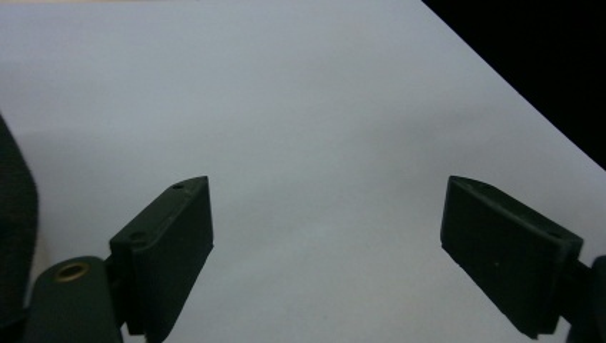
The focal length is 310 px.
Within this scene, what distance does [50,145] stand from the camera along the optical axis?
219mm

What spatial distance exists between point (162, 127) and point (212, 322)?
0.157 meters

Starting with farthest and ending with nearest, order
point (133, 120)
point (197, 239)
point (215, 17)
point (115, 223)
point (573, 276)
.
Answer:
point (215, 17)
point (133, 120)
point (115, 223)
point (197, 239)
point (573, 276)

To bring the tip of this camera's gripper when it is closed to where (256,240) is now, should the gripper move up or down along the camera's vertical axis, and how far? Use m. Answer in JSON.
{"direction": "down", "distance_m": 0.044}

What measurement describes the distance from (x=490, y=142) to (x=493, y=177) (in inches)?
2.43

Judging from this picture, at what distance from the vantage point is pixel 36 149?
21.4 centimetres

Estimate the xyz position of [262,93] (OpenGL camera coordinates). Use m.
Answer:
(-0.040, 0.078, -0.313)

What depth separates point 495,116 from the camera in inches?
16.85

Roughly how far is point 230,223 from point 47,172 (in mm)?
128

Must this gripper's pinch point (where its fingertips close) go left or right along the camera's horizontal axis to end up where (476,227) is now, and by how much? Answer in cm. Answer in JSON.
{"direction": "right", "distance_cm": 3.8}

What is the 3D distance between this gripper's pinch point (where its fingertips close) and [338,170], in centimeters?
17.6

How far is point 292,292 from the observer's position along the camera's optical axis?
0.214 m

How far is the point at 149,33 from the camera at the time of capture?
12.27 inches

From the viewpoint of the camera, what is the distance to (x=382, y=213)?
0.901ft

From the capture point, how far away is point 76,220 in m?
0.197

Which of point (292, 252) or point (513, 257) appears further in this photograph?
point (292, 252)

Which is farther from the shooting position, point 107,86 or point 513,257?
point 107,86

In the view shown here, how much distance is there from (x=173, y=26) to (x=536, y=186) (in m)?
0.454

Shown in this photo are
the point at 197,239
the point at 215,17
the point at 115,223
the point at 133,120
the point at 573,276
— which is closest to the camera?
the point at 573,276

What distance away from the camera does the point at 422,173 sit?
0.319 metres

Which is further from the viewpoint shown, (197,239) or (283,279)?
(283,279)

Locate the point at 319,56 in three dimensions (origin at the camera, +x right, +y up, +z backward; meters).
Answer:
(0.022, 0.141, -0.379)

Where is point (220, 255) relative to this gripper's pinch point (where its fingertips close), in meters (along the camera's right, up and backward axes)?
(-0.066, -0.051, -0.101)

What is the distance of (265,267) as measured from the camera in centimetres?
21.7

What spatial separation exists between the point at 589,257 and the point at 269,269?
343 millimetres

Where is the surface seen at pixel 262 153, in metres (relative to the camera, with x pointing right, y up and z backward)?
(-0.034, 0.015, -0.271)

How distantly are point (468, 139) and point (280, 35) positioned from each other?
0.864 feet
